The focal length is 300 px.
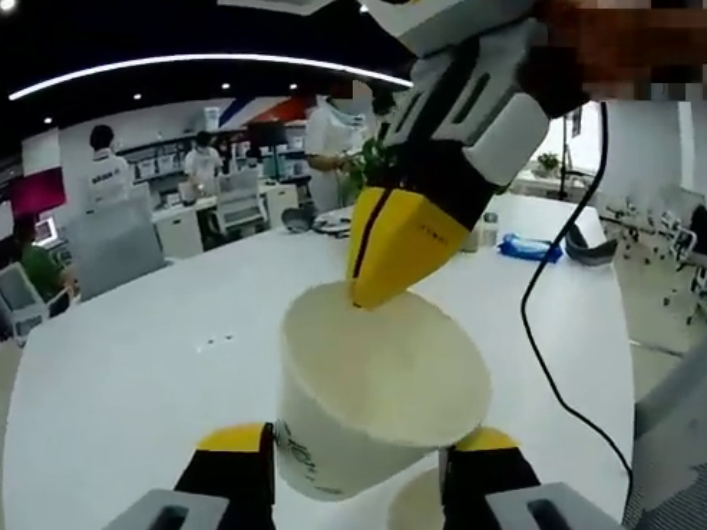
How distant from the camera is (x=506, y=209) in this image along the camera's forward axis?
1282 millimetres

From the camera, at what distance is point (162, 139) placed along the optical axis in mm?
4065

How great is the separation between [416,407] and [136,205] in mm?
1611

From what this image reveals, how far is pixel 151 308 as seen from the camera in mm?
603

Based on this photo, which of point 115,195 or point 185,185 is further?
point 185,185

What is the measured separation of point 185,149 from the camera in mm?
4439

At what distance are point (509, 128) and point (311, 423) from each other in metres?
0.105

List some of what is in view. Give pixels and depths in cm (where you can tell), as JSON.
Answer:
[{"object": "white paper cup", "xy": [376, 398]}, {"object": "black cable", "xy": [527, 312]}, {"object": "white table", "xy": [132, 370], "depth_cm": 38.8}]

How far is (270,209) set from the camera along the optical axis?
10.299 ft

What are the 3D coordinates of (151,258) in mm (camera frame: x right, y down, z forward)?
(-966, -46, 1218)

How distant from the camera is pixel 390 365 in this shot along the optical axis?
0.317ft

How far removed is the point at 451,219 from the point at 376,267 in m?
0.031

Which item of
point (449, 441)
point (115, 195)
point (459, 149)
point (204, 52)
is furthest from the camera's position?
point (204, 52)

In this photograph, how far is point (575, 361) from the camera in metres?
0.333

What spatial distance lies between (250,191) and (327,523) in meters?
3.156

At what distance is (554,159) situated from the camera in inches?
131.13

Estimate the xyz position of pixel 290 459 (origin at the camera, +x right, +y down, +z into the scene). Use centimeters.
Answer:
(-2.4, 7.4, 9.7)

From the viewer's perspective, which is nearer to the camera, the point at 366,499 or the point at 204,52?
the point at 366,499
